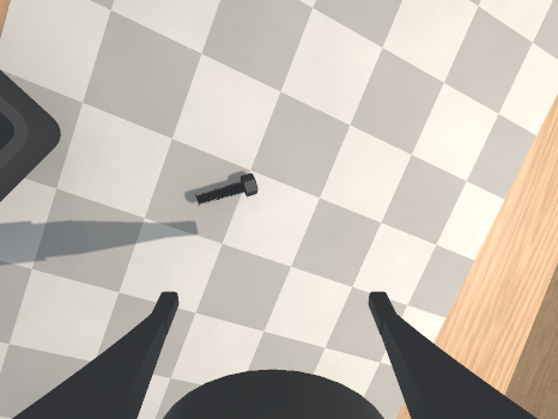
> Need the closer of the bolt at (231, 189) and the surface at (467, 182) to the camera.
bolt at (231, 189)
> Tell me whether the surface at (242, 65) is closer to the camera than the surface at (276, 365). Return a boolean.
True
> When you look at this picture and think about how far things are from the camera, which would you say is nearer, the surface at (314, 369) or the surface at (19, 132)?
surface at (19, 132)
> Please compute the straight-line distance between the surface at (276, 365) and the bolt at (231, 189). Answer in millimetres. Number only.
143
> How far back from the lens is the surface at (517, 229) in millimetres? Number only.
326
> Distance, the surface at (242, 65) to the surface at (517, 229) in millimetres? Number only.
259
> depth of the surface at (349, 368)
Answer in millimetres. Number only.
306
